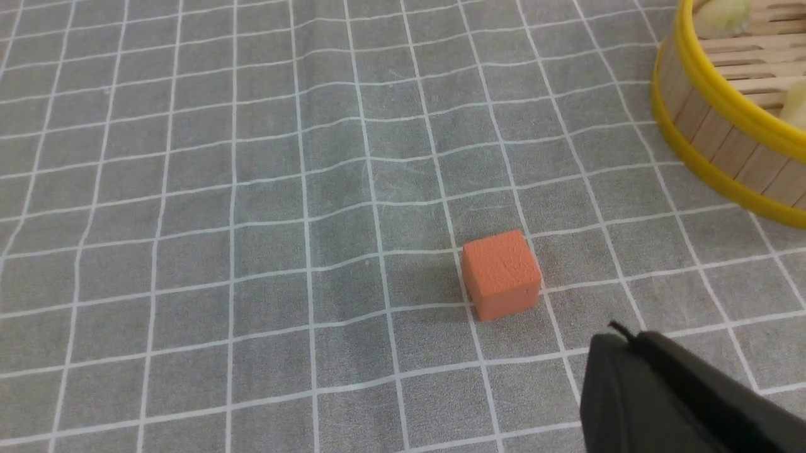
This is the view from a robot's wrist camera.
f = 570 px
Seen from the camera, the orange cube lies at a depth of 31.3 cm.
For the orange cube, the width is 4.2 cm.
